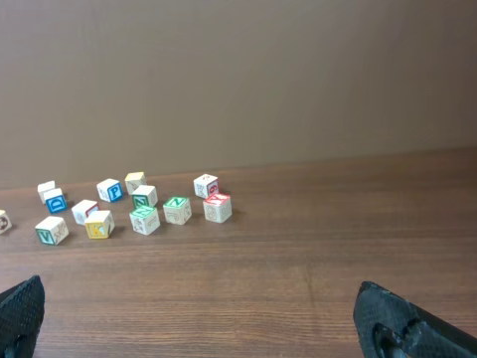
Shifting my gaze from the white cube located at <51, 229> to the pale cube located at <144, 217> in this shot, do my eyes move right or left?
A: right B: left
A
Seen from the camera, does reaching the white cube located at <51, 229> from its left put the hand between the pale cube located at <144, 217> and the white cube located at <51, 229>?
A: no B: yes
A
